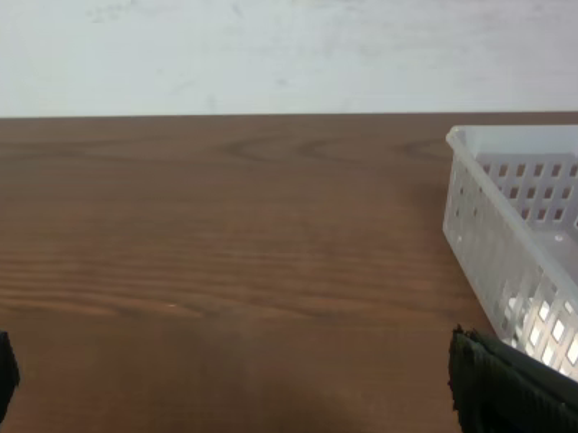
(1) How far are the pincers' tips from the white basket at 562,219?
Solution: 40 cm
